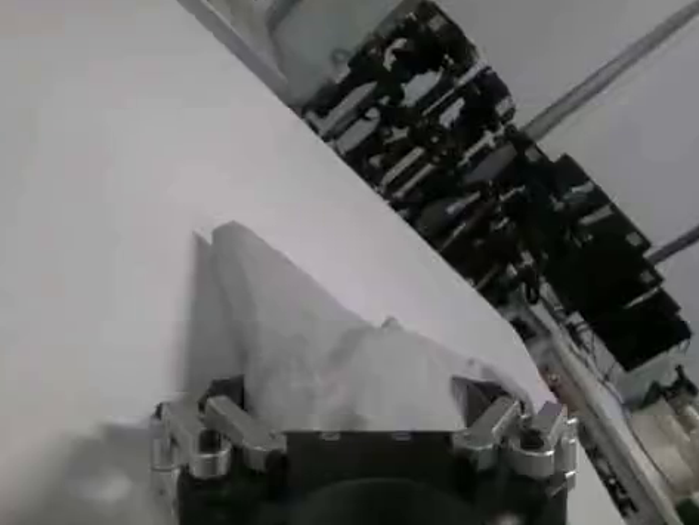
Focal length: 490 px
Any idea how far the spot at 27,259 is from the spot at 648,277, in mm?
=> 2155
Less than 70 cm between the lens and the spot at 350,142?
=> no
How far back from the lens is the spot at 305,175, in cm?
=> 48.0
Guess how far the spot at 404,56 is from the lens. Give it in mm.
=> 1146
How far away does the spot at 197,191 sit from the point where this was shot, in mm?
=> 290
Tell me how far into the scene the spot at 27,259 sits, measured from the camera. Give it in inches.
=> 6.5
